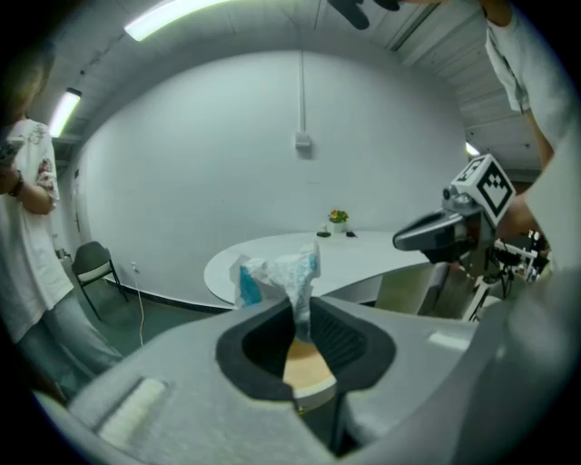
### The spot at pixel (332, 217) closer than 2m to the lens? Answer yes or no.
Yes.

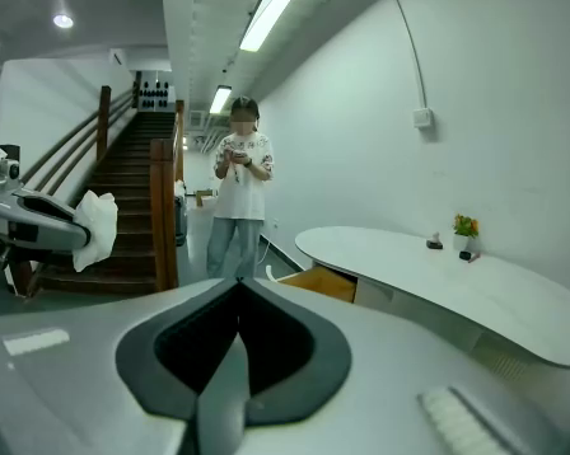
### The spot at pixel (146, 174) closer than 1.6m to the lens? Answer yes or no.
No.

